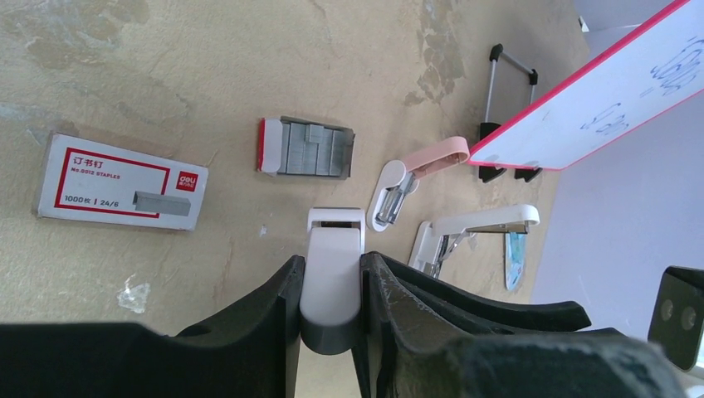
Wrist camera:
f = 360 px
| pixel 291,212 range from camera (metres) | 0.265 |
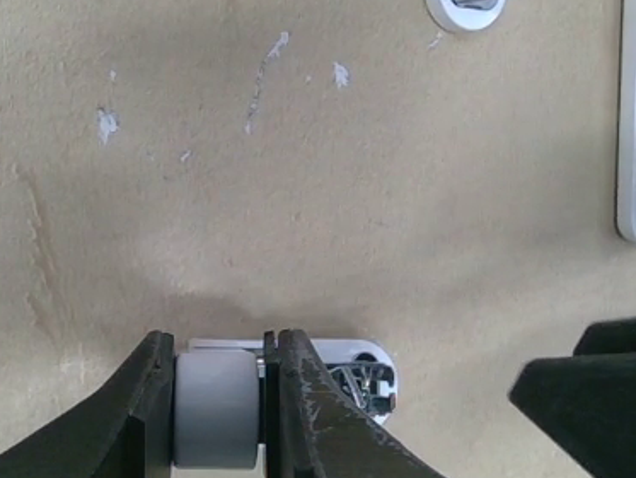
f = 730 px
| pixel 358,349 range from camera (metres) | 0.220 |
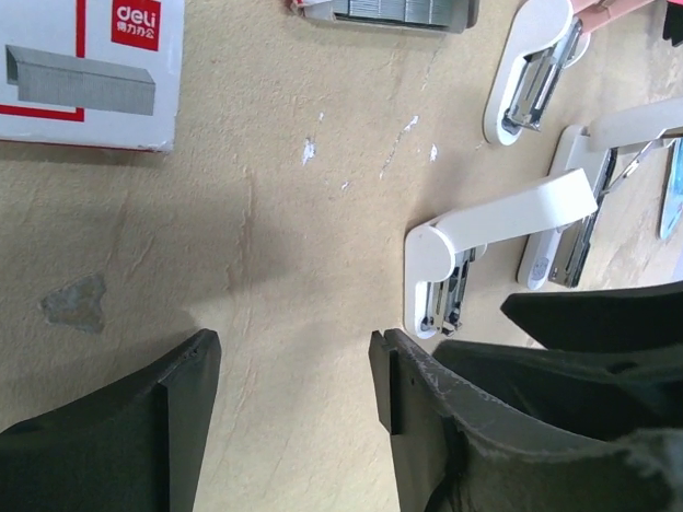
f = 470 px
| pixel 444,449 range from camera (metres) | 0.077 |
